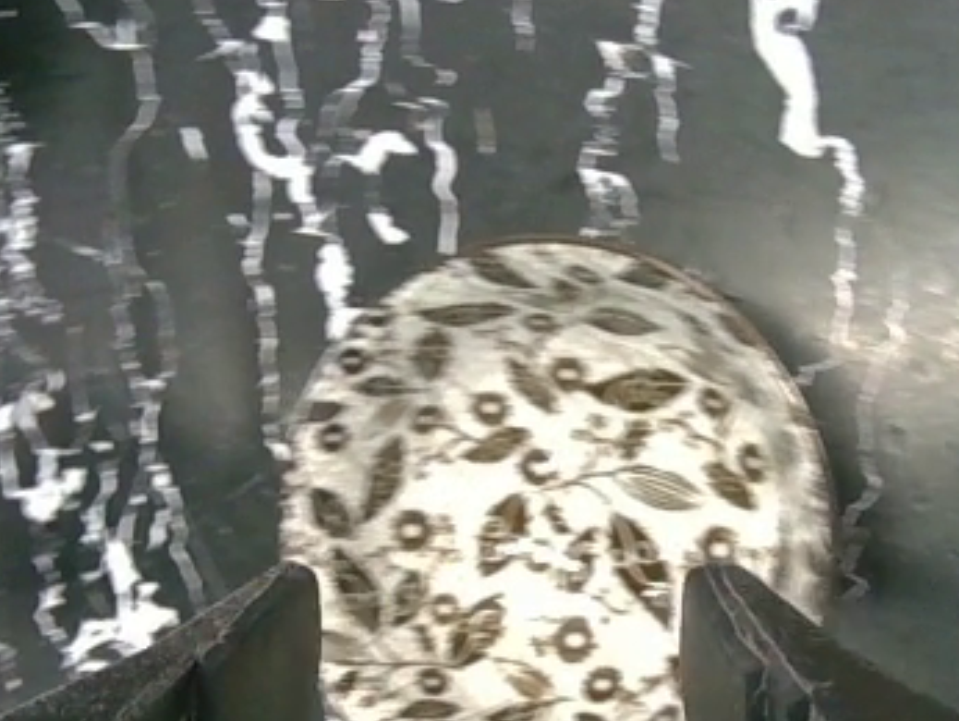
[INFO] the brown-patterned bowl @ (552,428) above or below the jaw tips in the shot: above
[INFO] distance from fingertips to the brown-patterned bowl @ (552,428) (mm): 111
